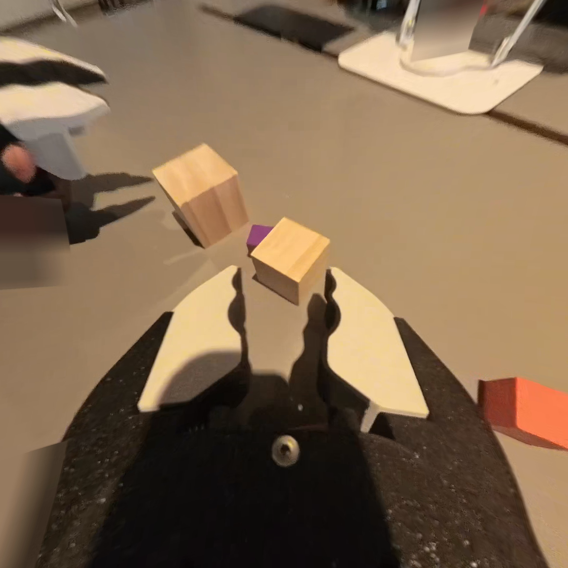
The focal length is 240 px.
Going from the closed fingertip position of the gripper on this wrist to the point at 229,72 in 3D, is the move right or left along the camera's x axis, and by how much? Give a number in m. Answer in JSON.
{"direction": "left", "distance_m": 0.083}

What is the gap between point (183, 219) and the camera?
0.21 m

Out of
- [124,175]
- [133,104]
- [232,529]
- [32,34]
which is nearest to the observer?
[232,529]

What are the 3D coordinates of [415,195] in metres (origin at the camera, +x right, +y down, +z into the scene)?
(0.123, -0.083, 0.222)

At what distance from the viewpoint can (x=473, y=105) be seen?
275 millimetres

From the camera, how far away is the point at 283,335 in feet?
0.56

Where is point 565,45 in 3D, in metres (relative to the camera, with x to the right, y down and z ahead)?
(0.390, -0.331, 0.331)

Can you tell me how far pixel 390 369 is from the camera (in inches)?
2.75

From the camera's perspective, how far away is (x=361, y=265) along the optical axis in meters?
0.19

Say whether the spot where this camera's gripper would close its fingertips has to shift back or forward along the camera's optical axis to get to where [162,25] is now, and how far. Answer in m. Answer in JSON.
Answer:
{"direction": "forward", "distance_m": 0.343}

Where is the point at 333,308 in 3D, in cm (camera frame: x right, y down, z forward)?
(2.0, 1.0, 9.5)

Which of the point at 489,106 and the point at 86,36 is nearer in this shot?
the point at 489,106

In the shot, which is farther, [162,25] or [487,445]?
[162,25]

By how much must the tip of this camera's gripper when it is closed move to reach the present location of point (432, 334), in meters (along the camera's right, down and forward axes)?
(0.101, 0.045, 0.019)

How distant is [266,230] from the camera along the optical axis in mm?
190

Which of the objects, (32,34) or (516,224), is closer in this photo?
(516,224)

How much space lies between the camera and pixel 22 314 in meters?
0.19

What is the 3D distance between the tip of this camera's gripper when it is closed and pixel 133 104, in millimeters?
381

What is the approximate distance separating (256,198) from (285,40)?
1.307 feet

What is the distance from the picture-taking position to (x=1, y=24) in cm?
366.0

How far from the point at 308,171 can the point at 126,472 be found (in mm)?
260

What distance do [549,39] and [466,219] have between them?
1.295ft

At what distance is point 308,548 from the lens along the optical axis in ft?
0.12

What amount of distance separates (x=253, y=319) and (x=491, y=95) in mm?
379

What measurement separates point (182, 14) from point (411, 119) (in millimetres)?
579

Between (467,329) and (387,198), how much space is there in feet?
0.42

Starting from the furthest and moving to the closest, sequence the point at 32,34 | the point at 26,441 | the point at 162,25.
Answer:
the point at 32,34
the point at 162,25
the point at 26,441
